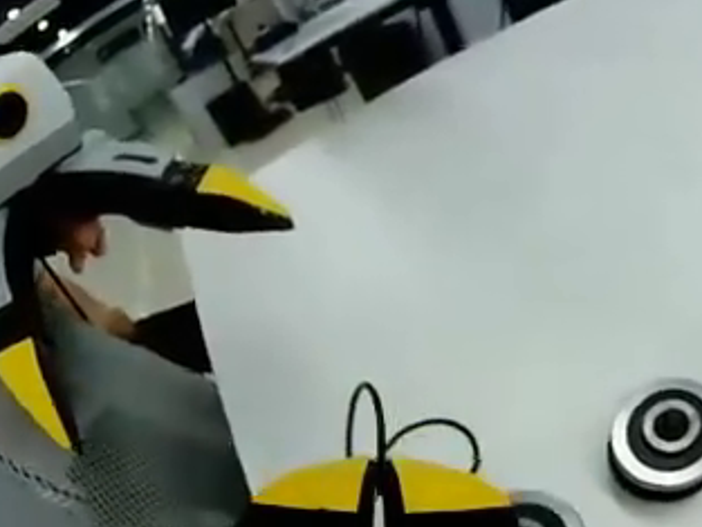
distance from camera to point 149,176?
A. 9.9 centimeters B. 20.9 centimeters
B
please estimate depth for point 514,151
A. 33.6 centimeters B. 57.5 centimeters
A
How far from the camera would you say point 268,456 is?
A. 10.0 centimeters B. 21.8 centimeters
B
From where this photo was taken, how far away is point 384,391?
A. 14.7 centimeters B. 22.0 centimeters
B
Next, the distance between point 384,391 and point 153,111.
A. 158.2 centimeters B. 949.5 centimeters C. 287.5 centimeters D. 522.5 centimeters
D
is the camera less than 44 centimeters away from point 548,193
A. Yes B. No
A
